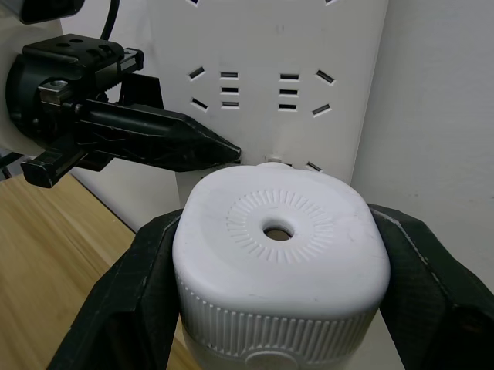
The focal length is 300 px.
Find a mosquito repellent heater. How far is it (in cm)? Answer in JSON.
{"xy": [279, 261], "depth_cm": 7.1}
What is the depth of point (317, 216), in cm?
8.5
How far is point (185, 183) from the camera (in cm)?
15.3
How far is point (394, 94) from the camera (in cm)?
13.5
